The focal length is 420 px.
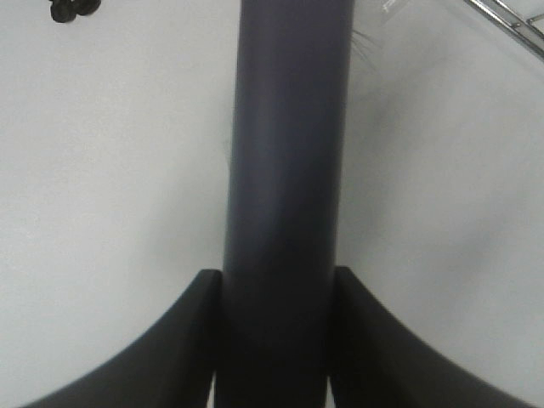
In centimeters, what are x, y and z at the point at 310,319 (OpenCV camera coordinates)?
(0.9, 2.9, 9.5)

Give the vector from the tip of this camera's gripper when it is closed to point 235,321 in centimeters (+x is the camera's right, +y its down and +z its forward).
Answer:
(-0.9, -0.1, -2.4)

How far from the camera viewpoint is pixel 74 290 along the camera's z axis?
0.619 feet

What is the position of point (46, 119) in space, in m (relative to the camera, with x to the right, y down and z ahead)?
(-0.091, -0.028, 0.173)

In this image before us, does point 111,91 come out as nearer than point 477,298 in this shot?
Yes

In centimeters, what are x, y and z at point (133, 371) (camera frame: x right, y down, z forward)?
(-2.2, 3.0, 7.0)

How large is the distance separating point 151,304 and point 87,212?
0.165 feet

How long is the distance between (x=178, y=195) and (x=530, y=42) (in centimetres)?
17.2

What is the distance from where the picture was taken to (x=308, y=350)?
94 mm

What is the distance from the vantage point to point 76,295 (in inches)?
7.46

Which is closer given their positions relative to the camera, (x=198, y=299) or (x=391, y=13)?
(x=198, y=299)

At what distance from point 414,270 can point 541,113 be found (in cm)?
9.5

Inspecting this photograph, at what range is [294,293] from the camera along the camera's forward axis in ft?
0.308

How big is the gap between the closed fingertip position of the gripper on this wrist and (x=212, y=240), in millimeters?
77

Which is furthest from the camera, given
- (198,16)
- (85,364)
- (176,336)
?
(85,364)

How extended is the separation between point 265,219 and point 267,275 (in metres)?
0.012

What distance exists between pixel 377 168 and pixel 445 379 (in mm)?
135

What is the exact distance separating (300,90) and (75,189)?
0.125 m

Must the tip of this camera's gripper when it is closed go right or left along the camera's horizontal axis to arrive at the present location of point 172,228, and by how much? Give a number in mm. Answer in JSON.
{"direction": "left", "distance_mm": 44}

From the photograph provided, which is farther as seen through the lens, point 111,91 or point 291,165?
point 111,91

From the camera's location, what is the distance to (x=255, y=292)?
0.094 meters

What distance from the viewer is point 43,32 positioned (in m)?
0.166

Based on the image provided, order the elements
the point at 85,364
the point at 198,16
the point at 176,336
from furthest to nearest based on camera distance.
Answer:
the point at 85,364
the point at 198,16
the point at 176,336

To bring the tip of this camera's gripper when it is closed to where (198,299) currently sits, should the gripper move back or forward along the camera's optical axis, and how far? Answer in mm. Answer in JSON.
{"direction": "back", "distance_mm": 24}

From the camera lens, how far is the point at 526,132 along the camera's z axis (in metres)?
0.202

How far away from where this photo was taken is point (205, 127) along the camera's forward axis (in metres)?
0.181

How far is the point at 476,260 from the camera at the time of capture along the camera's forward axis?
0.694ft
